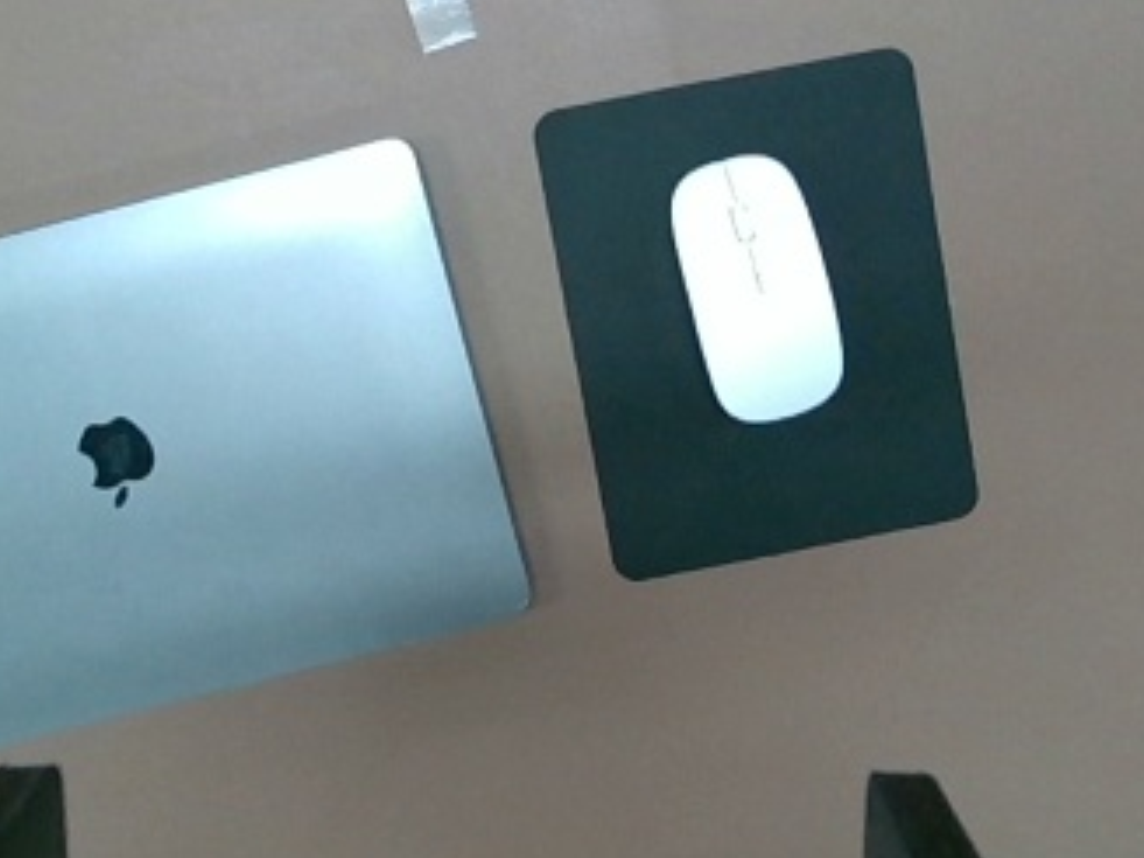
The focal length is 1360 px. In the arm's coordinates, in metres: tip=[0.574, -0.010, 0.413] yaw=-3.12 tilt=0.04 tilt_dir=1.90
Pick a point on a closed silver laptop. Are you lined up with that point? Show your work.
Closed silver laptop: at (124, 453)
Spot straight below the gripper: (517, 311)
Gap right in the picture ~ -0.166 m
Gap up in the picture ~ -0.055 m
Picture right, in the arm's axes = (cos(yaw), sin(yaw)) = (cos(-3.12), sin(-3.12)) = (-1.000, -0.022)
Picture up, in the arm's axes = (-sin(yaw), cos(yaw)) = (0.022, -1.000)
Move = gap right * picture right + gap up * picture up = -0.166 * (-1.000, -0.022) + (-0.055) * (0.022, -1.000) = (0.165, 0.059) m
Goal = tip + move = (0.574, -0.010) + (0.165, 0.059) = (0.739, 0.049) m
Length of the move = sqrt(0.165**2 + 0.059**2) = 0.175 m
Lined up (within 0.02 m)? 0.175 >= 0.02, so no
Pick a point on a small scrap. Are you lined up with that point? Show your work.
Small scrap: at (439, 8)
Spot straight below the gripper: (517, 311)
Gap right in the picture ~ -0.030 m
Gap up in the picture ~ 0.127 m
Picture right, in the arm's axes = (cos(yaw), sin(yaw)) = (cos(-3.12), sin(-3.12)) = (-1.000, -0.022)
Picture up, in the arm's axes = (-sin(yaw), cos(yaw)) = (0.022, -1.000)
Move = gap right * picture right + gap up * picture up = -0.030 * (-1.000, -0.022) + 0.127 * (0.022, -1.000) = (0.033, -0.126) m
Goal = tip + move = (0.574, -0.010) + (0.033, -0.126) = (0.607, -0.136) m
Length of the move = sqrt(0.033**2 + (-0.126)**2) = 0.130 m
Lined up (within 0.02 m)? 0.130 >= 0.02, so no
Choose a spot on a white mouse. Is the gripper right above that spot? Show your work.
White mouse: at (760, 288)
Spot straight below the gripper: (517, 311)
Gap right in the picture ~ 0.103 m
Gap up in the picture ~ 0.008 m
Picture right, in the arm's axes = (cos(yaw), sin(yaw)) = (cos(-3.12), sin(-3.12)) = (-1.000, -0.022)
Picture up, in the arm's axes = (-sin(yaw), cos(yaw)) = (0.022, -1.000)
Move = gap right * picture right + gap up * picture up = 0.103 * (-1.000, -0.022) + 0.008 * (0.022, -1.000) = (-0.103, -0.010) m
Goal = tip + move = (0.574, -0.010) + (-0.103, -0.010) = (0.471, -0.020) m
Length of the move = sqrt((-0.103)**2 + (-0.010)**2) = 0.103 m
Lined up (within 0.02 m)? 0.103 >= 0.02, so no
